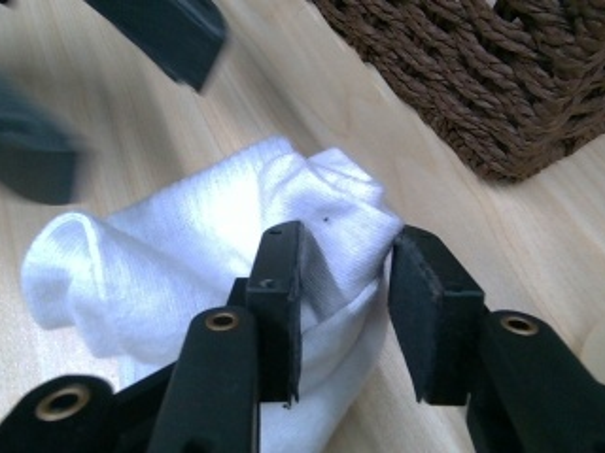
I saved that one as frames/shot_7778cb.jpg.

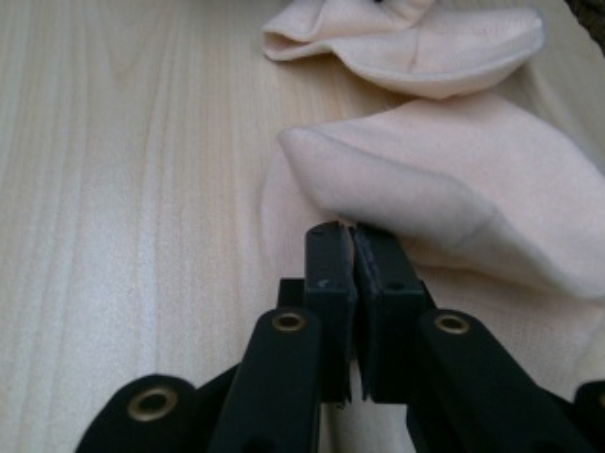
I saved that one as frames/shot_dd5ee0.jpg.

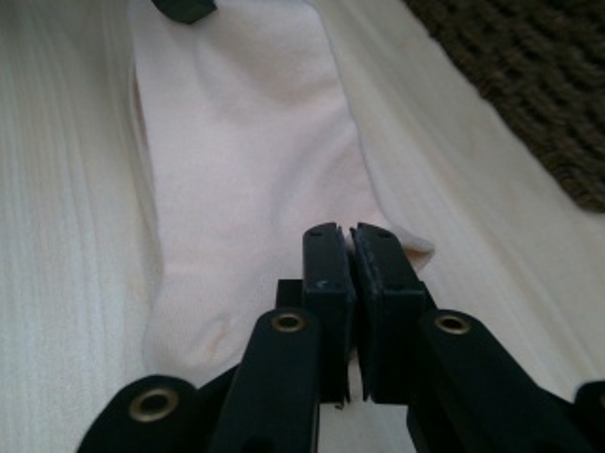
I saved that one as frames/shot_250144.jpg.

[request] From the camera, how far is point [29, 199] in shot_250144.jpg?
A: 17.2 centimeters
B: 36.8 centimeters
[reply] A
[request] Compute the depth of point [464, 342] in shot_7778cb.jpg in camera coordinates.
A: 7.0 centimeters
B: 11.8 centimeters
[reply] A
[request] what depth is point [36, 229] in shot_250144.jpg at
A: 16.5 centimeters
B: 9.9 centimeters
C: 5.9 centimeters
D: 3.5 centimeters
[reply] A
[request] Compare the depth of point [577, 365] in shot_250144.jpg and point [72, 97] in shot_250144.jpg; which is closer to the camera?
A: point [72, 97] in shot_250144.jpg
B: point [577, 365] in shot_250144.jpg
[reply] B
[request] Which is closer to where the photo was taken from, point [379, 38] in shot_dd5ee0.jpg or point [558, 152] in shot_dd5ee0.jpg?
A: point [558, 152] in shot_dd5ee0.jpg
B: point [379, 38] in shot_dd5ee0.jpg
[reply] A
